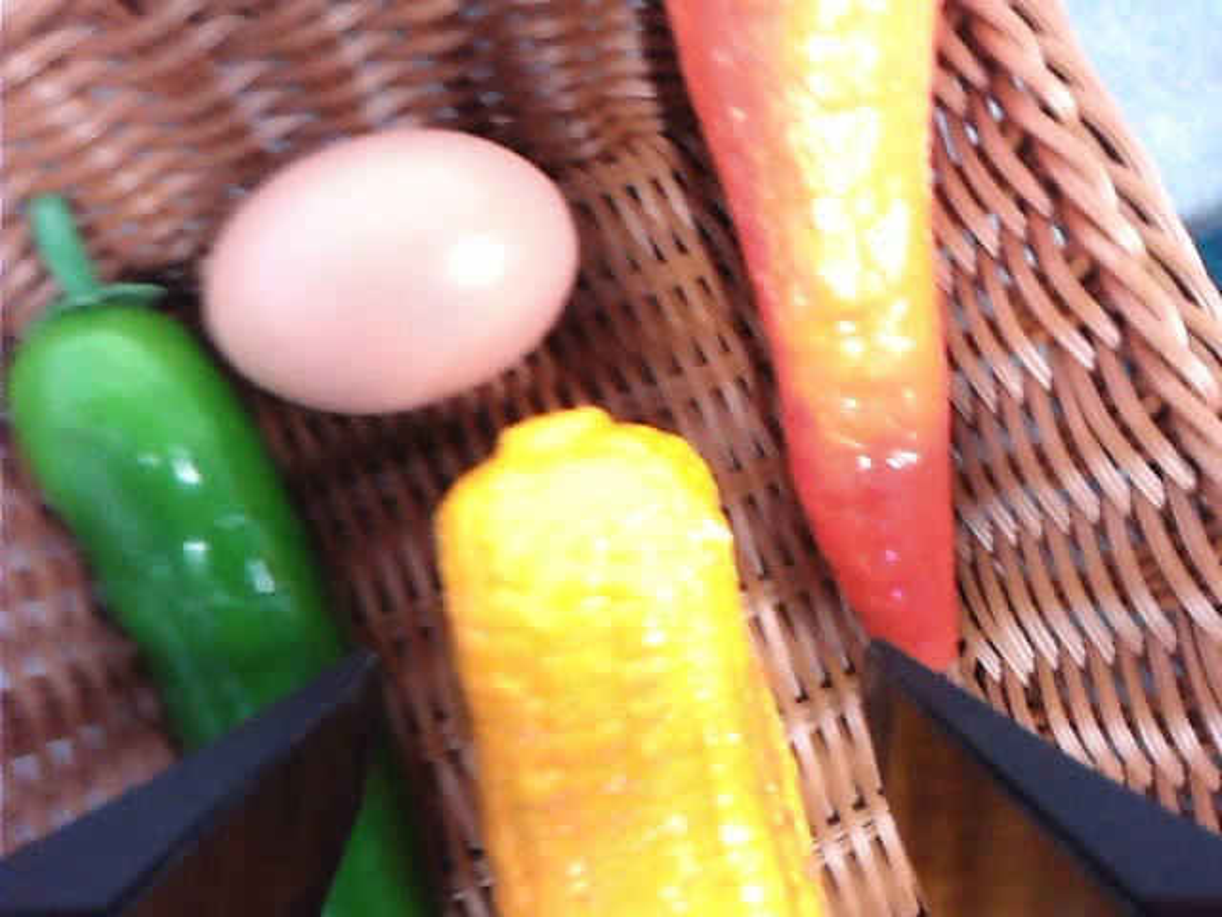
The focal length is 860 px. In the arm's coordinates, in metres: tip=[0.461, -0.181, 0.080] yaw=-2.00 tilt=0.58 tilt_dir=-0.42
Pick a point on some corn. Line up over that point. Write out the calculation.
Corn: pixel (611, 669)
Going straight down, the gripper lands at: (632, 668)
Error right in the picture: about -0.003 m
Error up in the picture: about 0.000 m
Picture right, in the arm's axes = (cos(yaw), sin(yaw)) = (cos(-2.00), sin(-2.00)) = (-0.416, -0.909)
Picture up, in the arm's axes = (-sin(yaw), cos(yaw)) = (0.909, -0.416)
Move = error right * picture right + error up * picture up = -0.003 * (-0.416, -0.909) + 0.000 * (0.909, -0.416) = (0.001, 0.003) m
Target = tip + move = (0.461, -0.181) + (0.001, 0.003) = (0.462, -0.178) m
Distance to move = sqrt(0.001^2 + 0.003^2) = 0.003 m
Lined up before the move (within 0.02 m)? 0.003 < 0.02, so yes
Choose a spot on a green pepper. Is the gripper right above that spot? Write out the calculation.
Green pepper: pixel (163, 497)
Going straight down, the gripper lands at: (632, 668)
Error right in the picture: about -0.071 m
Error up in the picture: about 0.026 m
Picture right, in the arm's axes = (cos(yaw), sin(yaw)) = (cos(-2.00), sin(-2.00)) = (-0.416, -0.909)
Picture up, in the arm's axes = (-sin(yaw), cos(yaw)) = (0.909, -0.416)
Move = error right * picture right + error up * picture up = -0.071 * (-0.416, -0.909) + 0.026 * (0.909, -0.416) = (0.053, 0.054) m
Target = tip + move = (0.461, -0.181) + (0.053, 0.054) = (0.514, -0.127) m
Distance to move = sqrt(0.053^2 + 0.054^2) = 0.076 m
Lined up (within 0.02 m)? 0.076 >= 0.02, so no
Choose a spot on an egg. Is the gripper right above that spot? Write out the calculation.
Egg: pixel (392, 268)
Going straight down, the gripper lands at: (632, 668)
Error right in the picture: about -0.036 m
Error up in the picture: about 0.059 m
Picture right, in the arm's axes = (cos(yaw), sin(yaw)) = (cos(-2.00), sin(-2.00)) = (-0.416, -0.909)
Picture up, in the arm's axes = (-sin(yaw), cos(yaw)) = (0.909, -0.416)
Move = error right * picture right + error up * picture up = -0.036 * (-0.416, -0.909) + 0.059 * (0.909, -0.416) = (0.069, 0.008) m
Target = tip + move = (0.461, -0.181) + (0.069, 0.008) = (0.530, -0.173) m
Distance to move = sqrt(0.069^2 + 0.008^2) = 0.069 m
Lined up (within 0.02 m)? 0.069 >= 0.02, so no
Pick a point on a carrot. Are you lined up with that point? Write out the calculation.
Carrot: pixel (841, 306)
Going straight down, the gripper lands at: (632, 668)
Error right in the picture: about 0.031 m
Error up in the picture: about 0.052 m
Picture right, in the arm's axes = (cos(yaw), sin(yaw)) = (cos(-2.00), sin(-2.00)) = (-0.416, -0.909)
Picture up, in the arm's axes = (-sin(yaw), cos(yaw)) = (0.909, -0.416)
Move = error right * picture right + error up * picture up = 0.031 * (-0.416, -0.909) + 0.052 * (0.909, -0.416) = (0.034, -0.050) m
Target = tip + move = (0.461, -0.181) + (0.034, -0.050) = (0.495, -0.231) m
Distance to move = sqrt(0.034^2 + (-0.050)^2) = 0.060 m
Lined up (within 0.02 m)? 0.060 >= 0.02, so no
